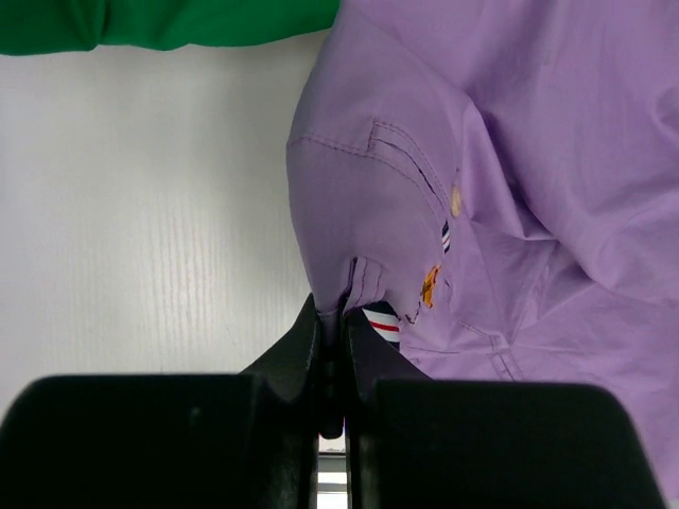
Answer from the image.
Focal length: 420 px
**Question:** Estimate how far the spot at <544, 355> lies from the spot at <36, 167> in the physical scene.
**Answer:** about 387 millimetres

**Question:** If you measured straight from the spot at <169, 339> to the spot seen at <509, 159> with a ruler, what would you get?
**Answer:** about 266 millimetres

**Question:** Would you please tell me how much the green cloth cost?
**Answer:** I'm sorry, but I can't tell the green cloth's price from a photo.

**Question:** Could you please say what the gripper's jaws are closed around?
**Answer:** Part of the purple garment

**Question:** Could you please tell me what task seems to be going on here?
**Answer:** A gripper seems to be handling a purple garment, perhaps to fold or straighten it.

**Question:** Guess how far the spot at <585, 217> is from the lens.
**Answer:** about 256 millimetres

